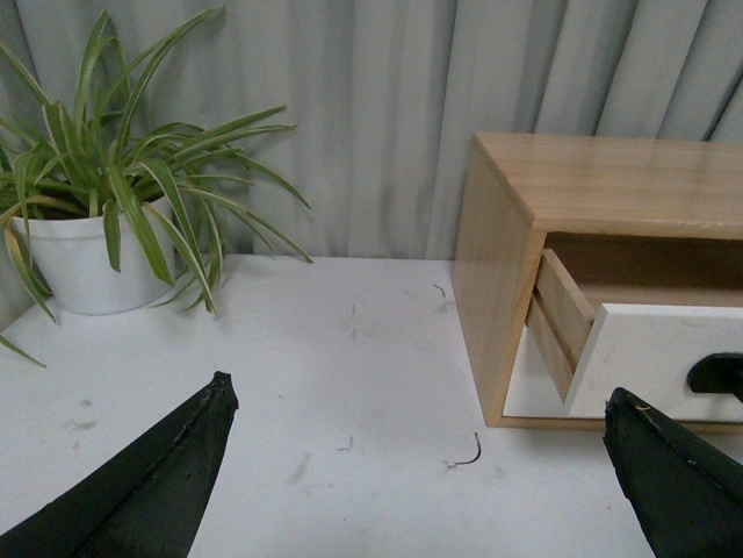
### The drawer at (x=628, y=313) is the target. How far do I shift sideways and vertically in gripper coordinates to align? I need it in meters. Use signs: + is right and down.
[0.124, 0.062]

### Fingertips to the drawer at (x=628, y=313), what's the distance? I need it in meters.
0.184

